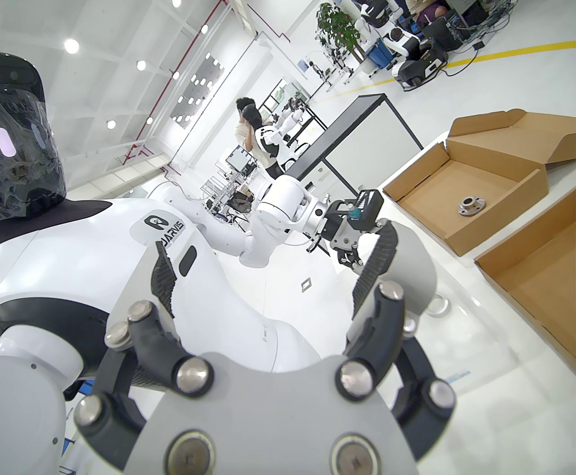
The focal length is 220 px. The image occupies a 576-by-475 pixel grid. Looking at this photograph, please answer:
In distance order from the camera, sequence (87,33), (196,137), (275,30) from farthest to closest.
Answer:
(196,137), (275,30), (87,33)

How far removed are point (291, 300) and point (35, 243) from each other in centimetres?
198.3

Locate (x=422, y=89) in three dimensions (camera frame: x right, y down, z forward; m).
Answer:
(2.007, -1.940, 2.747)

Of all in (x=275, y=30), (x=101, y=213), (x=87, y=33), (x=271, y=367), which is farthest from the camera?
(x=275, y=30)

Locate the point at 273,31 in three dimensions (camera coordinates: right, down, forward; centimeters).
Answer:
(-3.0, -405.2, 413.7)

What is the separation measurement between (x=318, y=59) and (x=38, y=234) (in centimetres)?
550.9

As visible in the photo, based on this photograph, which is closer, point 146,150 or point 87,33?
point 87,33

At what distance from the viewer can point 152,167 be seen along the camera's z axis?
535.4 centimetres

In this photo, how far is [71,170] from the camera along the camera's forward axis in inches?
163.69

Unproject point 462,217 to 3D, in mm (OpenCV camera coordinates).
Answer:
(448, -36, 488)

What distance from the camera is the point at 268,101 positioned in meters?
4.76

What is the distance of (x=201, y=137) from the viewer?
17.762 ft

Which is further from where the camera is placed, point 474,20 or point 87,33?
point 87,33

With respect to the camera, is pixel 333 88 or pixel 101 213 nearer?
pixel 101 213

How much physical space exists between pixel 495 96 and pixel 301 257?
2.31 m

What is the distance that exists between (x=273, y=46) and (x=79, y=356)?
18.802 ft

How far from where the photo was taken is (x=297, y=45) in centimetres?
423.5

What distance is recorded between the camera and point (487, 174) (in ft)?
1.63

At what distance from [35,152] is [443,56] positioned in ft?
13.53

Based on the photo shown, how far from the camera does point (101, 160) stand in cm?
464.5

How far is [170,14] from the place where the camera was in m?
3.63

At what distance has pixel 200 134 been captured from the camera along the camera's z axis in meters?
5.39

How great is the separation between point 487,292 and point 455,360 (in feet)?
0.45
